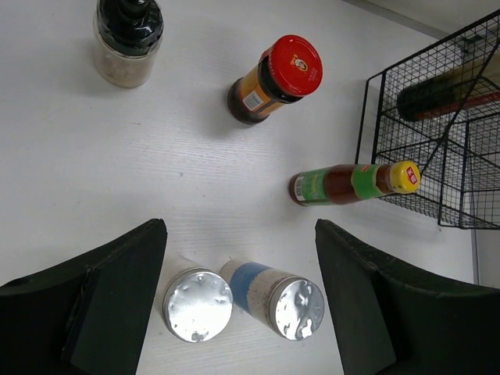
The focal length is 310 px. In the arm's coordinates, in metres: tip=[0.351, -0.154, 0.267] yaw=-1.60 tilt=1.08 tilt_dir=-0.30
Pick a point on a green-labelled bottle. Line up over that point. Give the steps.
Green-labelled bottle: at (351, 182)
Spot straight below the gripper: (156, 228)
Error right in the image ≈ 0.195 m
Error up in the image ≈ 0.051 m
Image right, in the arm's axes = (cos(yaw), sin(yaw)) = (cos(-1.60), sin(-1.60)) = (-0.029, -1.000)
Image up, in the arm's axes = (-sin(yaw), cos(yaw)) = (1.000, -0.029)
Move = error right × image right + error up × image up = 0.195 × (-0.029, -1.000) + 0.051 × (1.000, -0.029) = (0.045, -0.196) m
Goal = tip + move = (0.351, -0.154) + (0.045, -0.196) = (0.396, -0.350) m
Length of the move = √(0.045² + (-0.196)²) = 0.201 m
Lined up before moving (within 0.02 m)? 0.201 ≥ 0.02, so no
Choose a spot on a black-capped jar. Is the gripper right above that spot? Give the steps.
Black-capped jar: at (127, 39)
Spot straight below the gripper: (156, 228)
Error right in the image ≈ -0.049 m
Error up in the image ≈ 0.170 m
Image right, in the arm's axes = (cos(yaw), sin(yaw)) = (cos(-1.60), sin(-1.60)) = (-0.029, -1.000)
Image up, in the arm's axes = (-sin(yaw), cos(yaw)) = (1.000, -0.029)
Move = error right × image right + error up × image up = -0.049 × (-0.029, -1.000) + 0.170 × (1.000, -0.029) = (0.171, 0.044) m
Goal = tip + move = (0.351, -0.154) + (0.171, 0.044) = (0.522, -0.110) m
Length of the move = √(0.171² + 0.044²) = 0.177 m
Lined up (within 0.02 m)? 0.177 ≥ 0.02, so no
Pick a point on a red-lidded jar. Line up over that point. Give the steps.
Red-lidded jar: at (275, 76)
Spot straight below the gripper: (156, 228)
Error right in the image ≈ 0.092 m
Error up in the image ≈ 0.154 m
Image right, in the arm's axes = (cos(yaw), sin(yaw)) = (cos(-1.60), sin(-1.60)) = (-0.029, -1.000)
Image up, in the arm's axes = (-sin(yaw), cos(yaw)) = (1.000, -0.029)
Move = error right × image right + error up × image up = 0.092 × (-0.029, -1.000) + 0.154 × (1.000, -0.029) = (0.151, -0.096) m
Goal = tip + move = (0.351, -0.154) + (0.151, -0.096) = (0.502, -0.250) m
Length of the move = √(0.151² + (-0.096)²) = 0.179 m
Lined up before moving (within 0.02 m)? 0.179 ≥ 0.02, so no
